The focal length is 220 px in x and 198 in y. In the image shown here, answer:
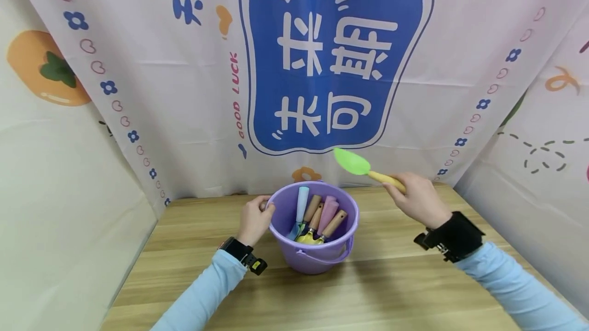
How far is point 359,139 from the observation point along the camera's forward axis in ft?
2.234

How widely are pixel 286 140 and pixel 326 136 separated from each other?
0.118 m

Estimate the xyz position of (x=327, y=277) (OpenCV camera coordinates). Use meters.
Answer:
(0.062, 0.300, 0.536)

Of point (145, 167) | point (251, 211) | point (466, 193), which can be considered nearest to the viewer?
point (251, 211)

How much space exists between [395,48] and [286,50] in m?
0.249

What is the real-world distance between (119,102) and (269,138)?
36.4cm

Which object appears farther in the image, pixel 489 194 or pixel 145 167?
pixel 489 194

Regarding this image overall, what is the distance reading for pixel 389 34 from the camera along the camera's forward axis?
1.587 feet

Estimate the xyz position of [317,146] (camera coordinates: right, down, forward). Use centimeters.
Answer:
(4.7, -6.5, 65.9)

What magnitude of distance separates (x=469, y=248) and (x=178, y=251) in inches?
24.48

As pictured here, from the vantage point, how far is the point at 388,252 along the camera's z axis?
592 millimetres

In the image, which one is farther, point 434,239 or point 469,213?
point 469,213

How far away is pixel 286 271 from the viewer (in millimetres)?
559

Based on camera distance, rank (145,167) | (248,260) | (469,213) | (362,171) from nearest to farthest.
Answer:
(248,260), (362,171), (145,167), (469,213)

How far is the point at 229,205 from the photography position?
28.37 inches

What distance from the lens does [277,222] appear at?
1.867 feet

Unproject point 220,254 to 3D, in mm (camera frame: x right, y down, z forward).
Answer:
(-139, 170, 381)

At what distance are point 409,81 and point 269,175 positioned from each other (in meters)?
0.492

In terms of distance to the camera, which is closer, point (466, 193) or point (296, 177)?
point (296, 177)

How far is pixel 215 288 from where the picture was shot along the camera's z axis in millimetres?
366

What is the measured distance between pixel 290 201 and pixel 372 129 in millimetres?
338

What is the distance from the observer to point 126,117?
1.803 feet

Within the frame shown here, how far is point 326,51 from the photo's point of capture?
1.688 feet
